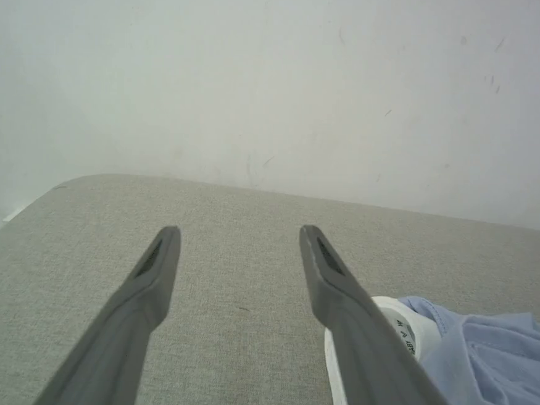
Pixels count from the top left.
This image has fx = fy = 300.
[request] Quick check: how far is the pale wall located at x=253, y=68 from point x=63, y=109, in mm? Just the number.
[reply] 383
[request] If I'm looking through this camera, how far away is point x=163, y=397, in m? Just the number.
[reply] 0.199
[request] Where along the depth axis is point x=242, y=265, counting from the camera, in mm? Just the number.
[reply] 311
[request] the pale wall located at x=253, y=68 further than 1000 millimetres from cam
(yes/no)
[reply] No.
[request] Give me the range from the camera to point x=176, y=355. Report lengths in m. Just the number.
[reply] 0.223
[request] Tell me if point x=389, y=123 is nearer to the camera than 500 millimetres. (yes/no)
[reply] No.
